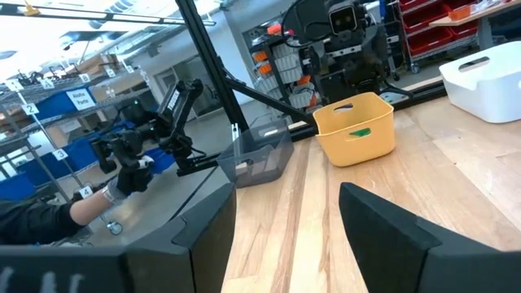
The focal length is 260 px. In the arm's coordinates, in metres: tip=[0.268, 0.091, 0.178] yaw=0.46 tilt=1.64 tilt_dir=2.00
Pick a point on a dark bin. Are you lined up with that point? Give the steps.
Dark bin: pixel (273, 163)
Spot straight below the gripper: below the image
Error right in the image ≈ -0.041 m
Error up in the image ≈ 0.426 m
Image right, in the arm's axes = (cos(yaw), sin(yaw)) = (cos(0.46), sin(0.46)) = (0.896, 0.444)
Image up, in the arm's axes = (-sin(yaw), cos(yaw)) = (-0.444, 0.896)
Move = error right × image right + error up × image up = -0.041 × (0.896, 0.444) + 0.426 × (-0.444, 0.896) = (-0.226, 0.363) m
Goal = tip + move = (0.268, 0.091) + (-0.226, 0.363) = (0.042, 0.454) m
Length of the move = √((-0.226)² + 0.363²) = 0.428 m
Lined up (within 0.02 m)? 0.428 ≥ 0.02, so no
